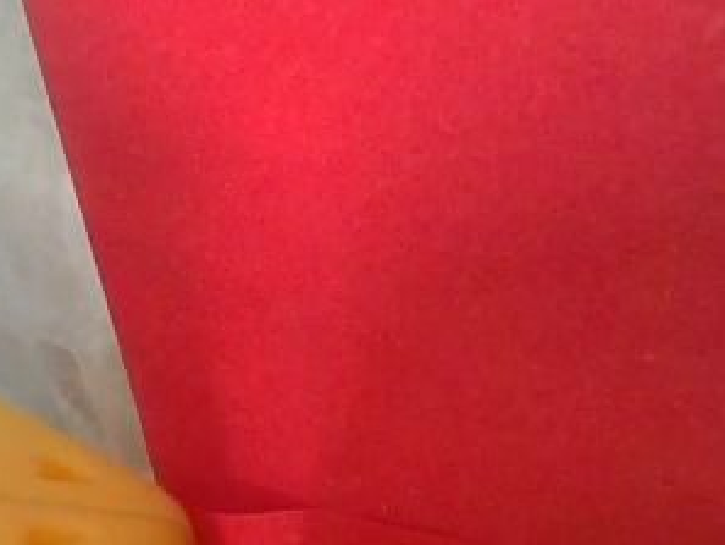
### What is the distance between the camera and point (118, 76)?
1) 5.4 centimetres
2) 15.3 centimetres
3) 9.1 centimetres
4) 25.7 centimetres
3

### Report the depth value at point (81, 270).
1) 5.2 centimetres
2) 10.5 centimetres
2

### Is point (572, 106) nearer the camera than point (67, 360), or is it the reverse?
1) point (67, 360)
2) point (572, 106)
2

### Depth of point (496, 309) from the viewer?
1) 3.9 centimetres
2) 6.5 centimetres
2

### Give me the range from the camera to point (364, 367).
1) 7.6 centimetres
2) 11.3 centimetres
1

